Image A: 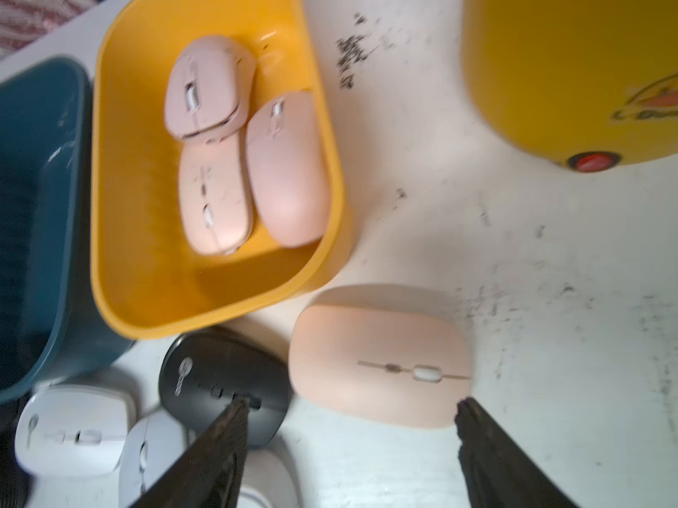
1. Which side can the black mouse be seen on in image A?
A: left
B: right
A: left
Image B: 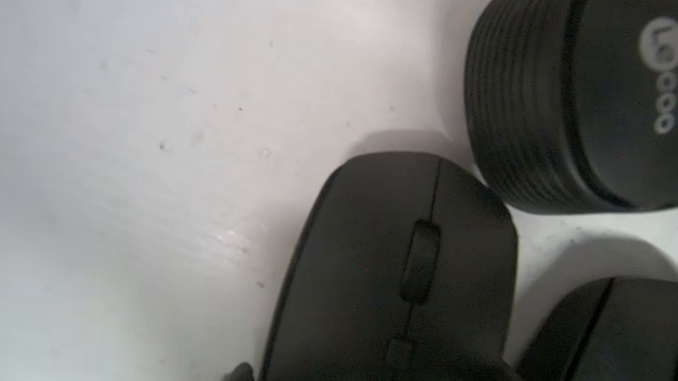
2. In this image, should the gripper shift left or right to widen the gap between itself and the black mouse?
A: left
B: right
A: left
